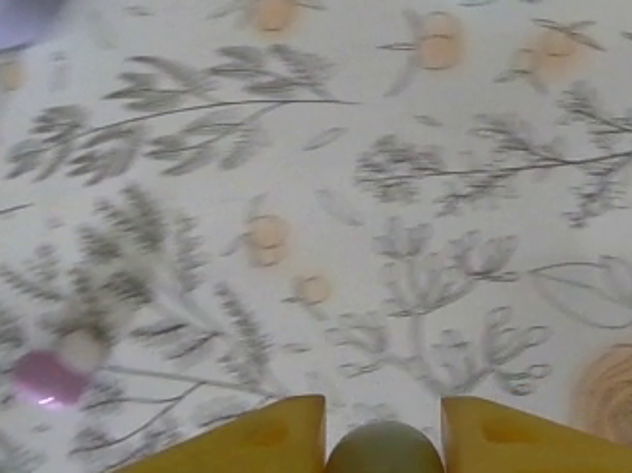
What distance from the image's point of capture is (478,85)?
0.607ft

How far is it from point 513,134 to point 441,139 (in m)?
0.018

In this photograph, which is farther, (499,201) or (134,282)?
(134,282)

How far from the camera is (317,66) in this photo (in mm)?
200

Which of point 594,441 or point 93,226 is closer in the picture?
point 594,441

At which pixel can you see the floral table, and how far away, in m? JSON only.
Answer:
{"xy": [623, 170], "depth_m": 0.173}

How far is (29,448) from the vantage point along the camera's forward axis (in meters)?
0.238

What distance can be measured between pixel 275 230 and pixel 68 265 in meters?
0.067

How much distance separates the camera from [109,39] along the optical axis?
0.223 meters

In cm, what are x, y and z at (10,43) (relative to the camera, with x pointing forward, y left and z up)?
(22.5, 9.0, 5.8)

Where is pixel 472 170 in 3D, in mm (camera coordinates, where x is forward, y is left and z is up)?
(186, -39, 17)

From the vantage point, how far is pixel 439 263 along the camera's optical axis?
7.50 inches

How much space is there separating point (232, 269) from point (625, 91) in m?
0.112

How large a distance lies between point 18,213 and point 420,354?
130 mm

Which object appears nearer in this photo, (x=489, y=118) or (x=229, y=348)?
(x=489, y=118)

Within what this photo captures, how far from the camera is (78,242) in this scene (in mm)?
229

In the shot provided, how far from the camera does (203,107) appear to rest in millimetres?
213

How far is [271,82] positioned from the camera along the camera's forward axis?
0.205 metres
